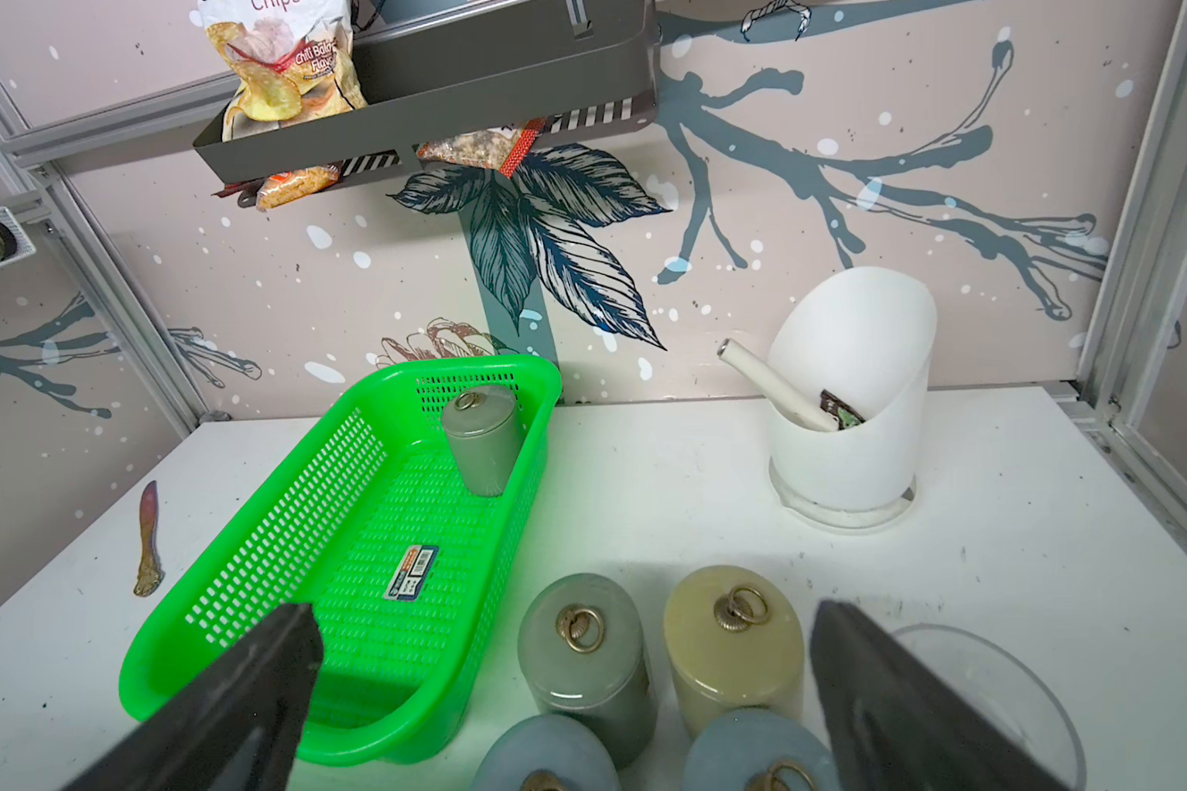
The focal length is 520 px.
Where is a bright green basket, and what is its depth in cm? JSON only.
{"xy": [364, 495], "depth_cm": 58.5}
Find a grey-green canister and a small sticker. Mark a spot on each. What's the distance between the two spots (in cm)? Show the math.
Grey-green canister: at (580, 647), depth ≈ 30.7 cm
Small sticker: at (405, 589), depth ≈ 48.1 cm
Gap across the image ≈ 16.2 cm
Depth gap = 48.1 - 30.7 = 17.4 cm
Distance = sqrt(gap across the image^2 + depth gap^2) = sqrt(16.2^2 + 17.4^2) = 23.8 cm
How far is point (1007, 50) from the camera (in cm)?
45.1
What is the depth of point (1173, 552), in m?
0.37
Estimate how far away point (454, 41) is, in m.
0.47
